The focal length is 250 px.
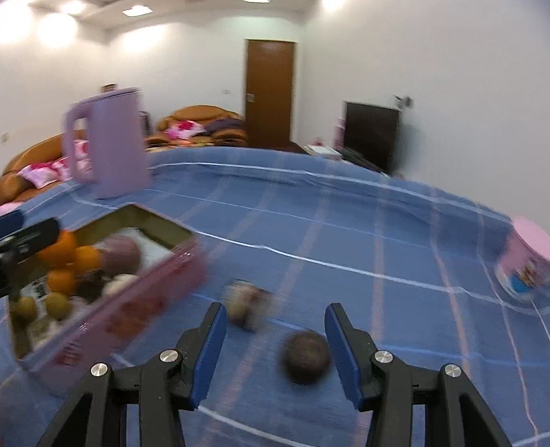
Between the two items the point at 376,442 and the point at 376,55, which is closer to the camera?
the point at 376,442

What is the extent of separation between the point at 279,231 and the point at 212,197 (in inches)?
5.93

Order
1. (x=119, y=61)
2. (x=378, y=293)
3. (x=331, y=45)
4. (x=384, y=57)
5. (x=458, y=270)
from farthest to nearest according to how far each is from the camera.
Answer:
1. (x=119, y=61)
2. (x=331, y=45)
3. (x=384, y=57)
4. (x=458, y=270)
5. (x=378, y=293)

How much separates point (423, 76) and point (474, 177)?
2.370ft

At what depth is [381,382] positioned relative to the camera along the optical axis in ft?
0.199

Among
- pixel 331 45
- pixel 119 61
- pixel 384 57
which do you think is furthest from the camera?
pixel 119 61

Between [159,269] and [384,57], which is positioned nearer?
[159,269]

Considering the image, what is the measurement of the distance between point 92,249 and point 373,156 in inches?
68.08

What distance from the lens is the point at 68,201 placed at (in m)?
0.385

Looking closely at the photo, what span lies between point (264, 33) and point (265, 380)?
4.684 metres

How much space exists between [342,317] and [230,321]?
0.116 m

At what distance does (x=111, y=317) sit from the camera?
139 millimetres

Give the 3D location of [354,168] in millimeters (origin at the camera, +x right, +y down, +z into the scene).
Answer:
(130, -92, 383)

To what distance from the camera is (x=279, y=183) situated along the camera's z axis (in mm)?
398

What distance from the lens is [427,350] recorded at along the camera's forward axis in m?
0.154

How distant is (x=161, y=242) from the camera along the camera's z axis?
27.2cm

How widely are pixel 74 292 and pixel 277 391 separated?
219 mm

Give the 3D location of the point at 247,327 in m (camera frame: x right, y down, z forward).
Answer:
(-0.021, 0.077, 0.170)

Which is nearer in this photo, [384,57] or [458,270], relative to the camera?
[458,270]

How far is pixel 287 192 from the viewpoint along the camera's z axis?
38.6cm

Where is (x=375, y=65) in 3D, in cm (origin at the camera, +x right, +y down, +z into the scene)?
(82.1, -132.1, 160.0)

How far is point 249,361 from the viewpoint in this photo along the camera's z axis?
0.154 meters

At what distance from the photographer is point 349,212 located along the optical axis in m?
0.352
